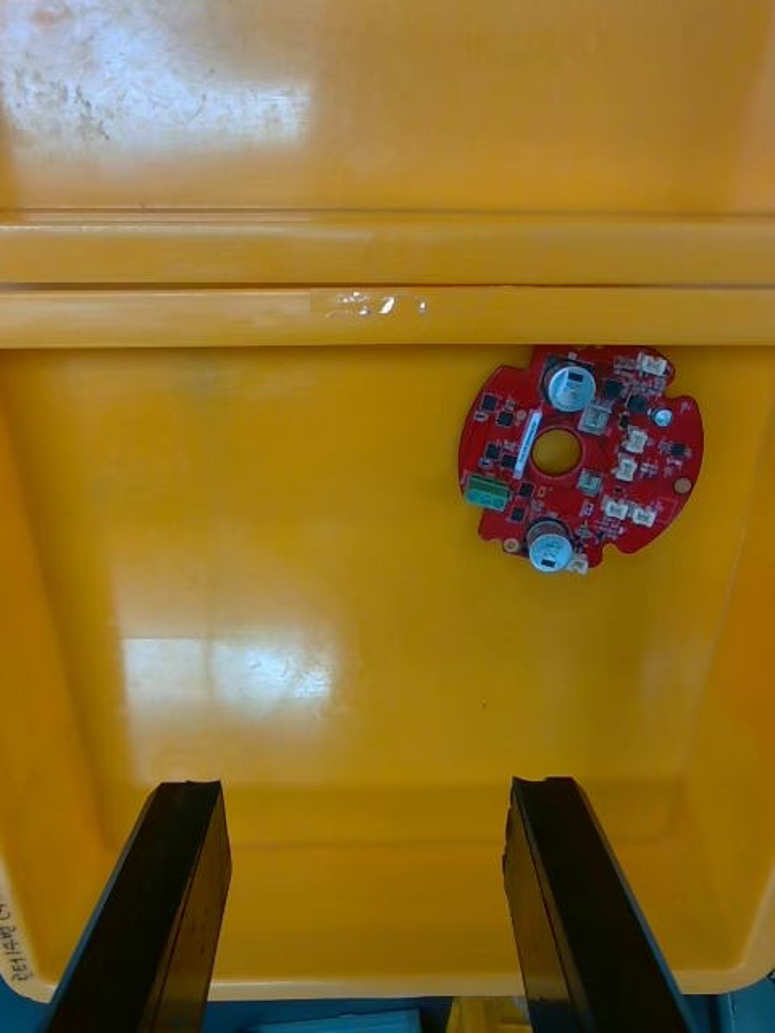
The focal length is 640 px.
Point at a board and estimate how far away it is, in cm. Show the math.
Location: (515, 434)
Opposite edges: (457, 460), (701, 460)
Size in pixels = 701 - 457 = 244 px
Physical size ≈ 9.2 cm
Distance = focal length · physical size / size in pixels = 640 · 9.2 / 244 = 24.1 cm
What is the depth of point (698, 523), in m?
0.27
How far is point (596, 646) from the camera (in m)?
0.29
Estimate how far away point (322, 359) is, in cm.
23.9
